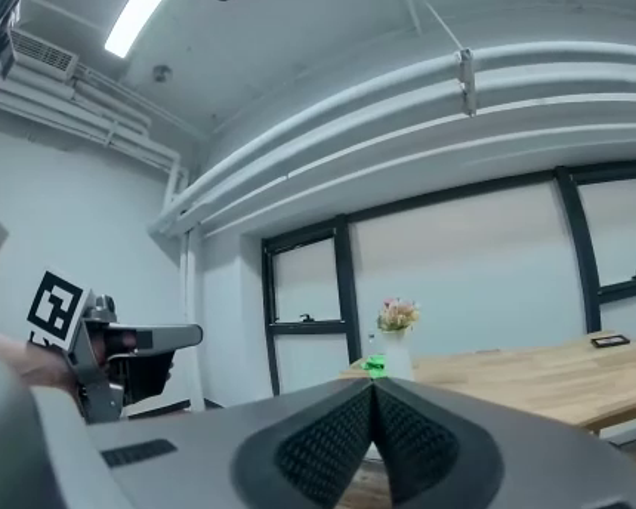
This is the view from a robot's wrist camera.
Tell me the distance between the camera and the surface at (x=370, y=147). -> 1360 millimetres
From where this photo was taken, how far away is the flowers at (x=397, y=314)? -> 635 millimetres
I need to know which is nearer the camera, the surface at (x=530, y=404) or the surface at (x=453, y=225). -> the surface at (x=530, y=404)
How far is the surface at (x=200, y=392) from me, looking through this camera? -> 2043 millimetres
